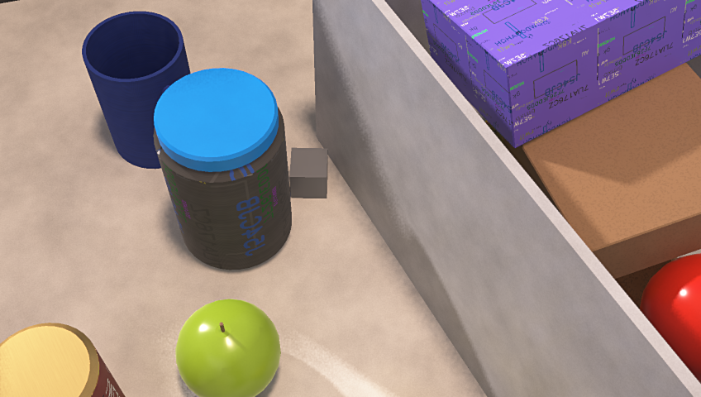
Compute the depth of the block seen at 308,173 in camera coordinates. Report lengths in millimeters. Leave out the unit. 629
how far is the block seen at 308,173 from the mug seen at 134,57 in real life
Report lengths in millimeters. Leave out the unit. 180
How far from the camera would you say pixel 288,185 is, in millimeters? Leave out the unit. 582
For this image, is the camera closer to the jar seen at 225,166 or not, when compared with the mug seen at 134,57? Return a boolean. True
